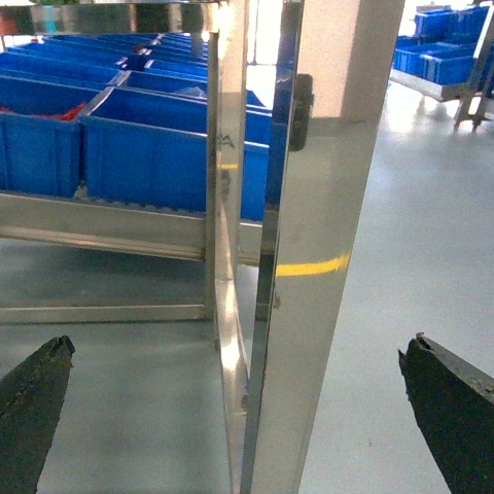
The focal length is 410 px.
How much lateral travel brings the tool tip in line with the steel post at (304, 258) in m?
0.042 metres right to line up with the steel post at (304, 258).
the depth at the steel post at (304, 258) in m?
0.201 metres, roughly.
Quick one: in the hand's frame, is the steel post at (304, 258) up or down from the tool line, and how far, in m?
For the arm to point straight at the steel post at (304, 258), its up/down shift in gripper coordinates is 0.032 metres down.
